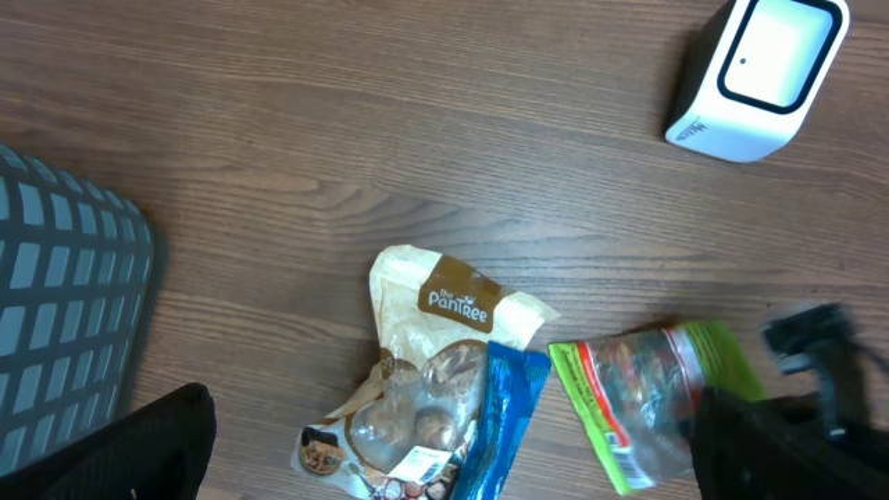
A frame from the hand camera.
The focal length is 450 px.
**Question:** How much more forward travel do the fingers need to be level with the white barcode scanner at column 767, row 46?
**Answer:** 31.7 centimeters

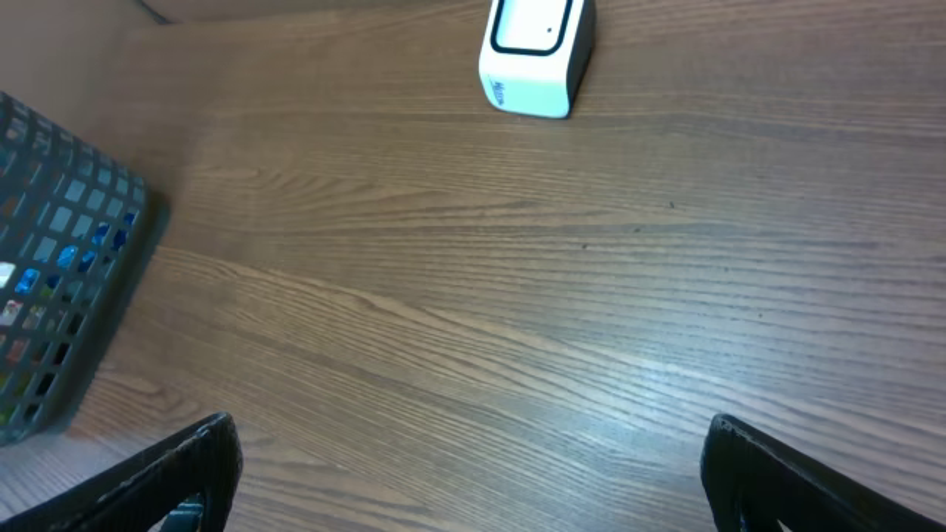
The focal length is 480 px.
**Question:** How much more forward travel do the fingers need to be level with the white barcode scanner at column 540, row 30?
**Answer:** 40.6 centimeters

